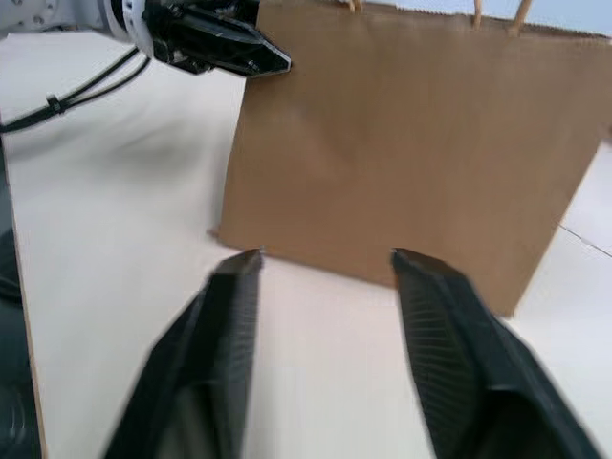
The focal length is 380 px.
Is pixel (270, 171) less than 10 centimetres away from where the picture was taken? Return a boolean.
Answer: false
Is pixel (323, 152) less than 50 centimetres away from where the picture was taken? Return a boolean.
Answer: true
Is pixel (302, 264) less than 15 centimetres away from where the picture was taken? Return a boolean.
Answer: false
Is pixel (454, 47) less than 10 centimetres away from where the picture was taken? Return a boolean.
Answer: false
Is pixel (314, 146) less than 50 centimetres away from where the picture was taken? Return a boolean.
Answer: true
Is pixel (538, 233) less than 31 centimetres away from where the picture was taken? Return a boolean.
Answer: true
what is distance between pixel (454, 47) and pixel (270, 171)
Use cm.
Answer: 12.0
